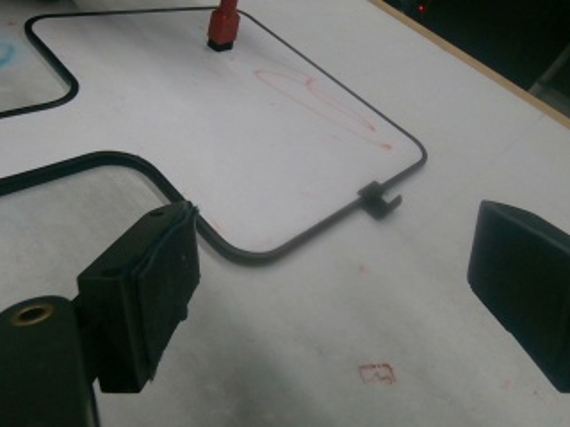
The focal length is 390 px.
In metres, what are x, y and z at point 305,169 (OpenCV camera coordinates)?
(0.011, -0.022, 0.199)

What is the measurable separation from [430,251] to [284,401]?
10.6 centimetres

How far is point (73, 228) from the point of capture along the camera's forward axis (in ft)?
0.480

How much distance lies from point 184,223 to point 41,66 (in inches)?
6.79

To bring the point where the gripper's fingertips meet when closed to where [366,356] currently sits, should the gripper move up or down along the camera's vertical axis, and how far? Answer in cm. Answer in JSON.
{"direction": "down", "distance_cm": 4.7}

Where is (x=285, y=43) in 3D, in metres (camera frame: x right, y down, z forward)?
(0.001, -0.130, 0.296)

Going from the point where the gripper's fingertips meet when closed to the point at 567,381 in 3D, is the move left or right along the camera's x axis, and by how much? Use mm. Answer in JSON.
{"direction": "right", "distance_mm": 38}

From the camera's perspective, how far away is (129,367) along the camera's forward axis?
67 millimetres

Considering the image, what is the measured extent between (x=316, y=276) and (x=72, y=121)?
129 mm

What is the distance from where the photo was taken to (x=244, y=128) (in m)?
0.209

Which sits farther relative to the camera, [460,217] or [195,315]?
[460,217]

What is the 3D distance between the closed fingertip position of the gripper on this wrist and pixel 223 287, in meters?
0.055

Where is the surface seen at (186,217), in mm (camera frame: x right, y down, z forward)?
(-23, 1, 91)

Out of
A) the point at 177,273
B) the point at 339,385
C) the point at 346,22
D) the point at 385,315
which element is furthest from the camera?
the point at 346,22

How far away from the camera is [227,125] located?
0.679 feet

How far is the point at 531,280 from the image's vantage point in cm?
7.7

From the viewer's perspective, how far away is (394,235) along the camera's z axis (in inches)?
7.49

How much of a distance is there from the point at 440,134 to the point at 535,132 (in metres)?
0.116

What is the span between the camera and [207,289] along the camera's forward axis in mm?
144

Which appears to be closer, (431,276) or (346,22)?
(431,276)

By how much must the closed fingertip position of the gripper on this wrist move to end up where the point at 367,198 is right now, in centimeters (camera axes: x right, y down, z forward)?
(2.8, -1.4, 8.5)

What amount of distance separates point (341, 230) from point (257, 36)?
182mm

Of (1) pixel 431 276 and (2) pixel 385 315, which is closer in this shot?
(2) pixel 385 315

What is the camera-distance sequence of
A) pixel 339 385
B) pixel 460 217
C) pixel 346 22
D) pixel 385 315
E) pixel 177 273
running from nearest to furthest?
pixel 177 273 → pixel 339 385 → pixel 385 315 → pixel 460 217 → pixel 346 22

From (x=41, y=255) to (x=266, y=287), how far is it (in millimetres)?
79

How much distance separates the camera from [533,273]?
76 mm

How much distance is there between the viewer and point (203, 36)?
0.879 feet
